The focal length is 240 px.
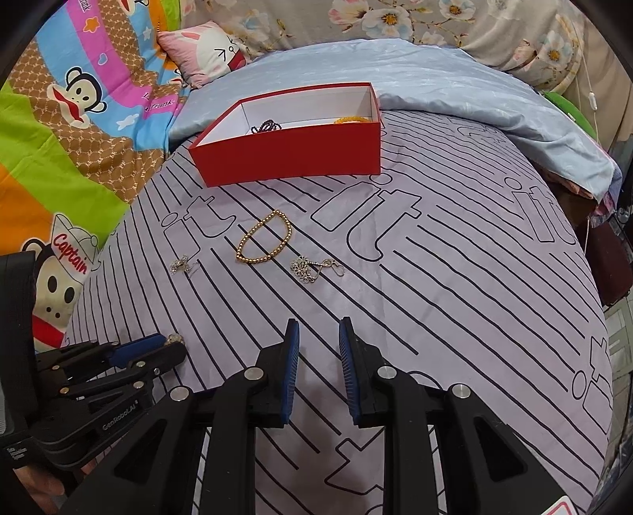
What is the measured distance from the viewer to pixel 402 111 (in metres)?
0.354

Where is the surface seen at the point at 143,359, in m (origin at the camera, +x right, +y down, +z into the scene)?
(-0.120, 0.064, 0.128)

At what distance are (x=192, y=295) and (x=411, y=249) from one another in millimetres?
200

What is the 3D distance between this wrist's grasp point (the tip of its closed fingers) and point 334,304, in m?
0.055

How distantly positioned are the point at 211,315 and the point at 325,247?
0.376 ft

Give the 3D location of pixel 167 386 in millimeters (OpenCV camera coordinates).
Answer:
(-125, 100, 159)

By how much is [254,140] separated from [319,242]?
0.442 feet

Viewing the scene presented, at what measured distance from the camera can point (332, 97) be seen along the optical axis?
0.332 m

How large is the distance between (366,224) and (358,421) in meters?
0.179

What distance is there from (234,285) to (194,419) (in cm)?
15.1

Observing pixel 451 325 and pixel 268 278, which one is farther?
pixel 268 278

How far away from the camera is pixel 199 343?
0.586 feet

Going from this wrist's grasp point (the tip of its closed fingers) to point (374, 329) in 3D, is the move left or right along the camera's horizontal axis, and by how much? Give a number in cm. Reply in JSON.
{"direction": "right", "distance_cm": 3.8}

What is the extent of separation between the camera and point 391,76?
41.4 centimetres

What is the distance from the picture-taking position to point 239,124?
14.12 inches

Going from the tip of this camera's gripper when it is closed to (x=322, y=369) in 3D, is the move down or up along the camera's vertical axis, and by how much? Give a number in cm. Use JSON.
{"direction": "down", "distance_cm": 3.3}

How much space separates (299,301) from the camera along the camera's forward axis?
18.8 cm

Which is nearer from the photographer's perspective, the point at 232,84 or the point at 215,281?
the point at 215,281

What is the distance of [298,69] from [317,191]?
22.29 inches

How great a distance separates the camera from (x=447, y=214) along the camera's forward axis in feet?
0.690

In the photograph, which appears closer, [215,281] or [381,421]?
[381,421]

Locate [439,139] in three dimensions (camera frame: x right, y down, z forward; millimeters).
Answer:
(176, -183, 288)

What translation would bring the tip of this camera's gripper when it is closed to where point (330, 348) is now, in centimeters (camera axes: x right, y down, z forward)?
(0.8, 2.0, 3.5)

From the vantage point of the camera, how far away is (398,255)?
196mm

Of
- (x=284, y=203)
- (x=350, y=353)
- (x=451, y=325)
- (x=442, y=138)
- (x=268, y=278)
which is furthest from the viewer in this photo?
(x=442, y=138)

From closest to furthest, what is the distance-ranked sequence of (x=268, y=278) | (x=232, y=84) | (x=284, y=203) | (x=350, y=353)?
(x=350, y=353), (x=268, y=278), (x=284, y=203), (x=232, y=84)

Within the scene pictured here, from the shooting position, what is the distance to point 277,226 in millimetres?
235
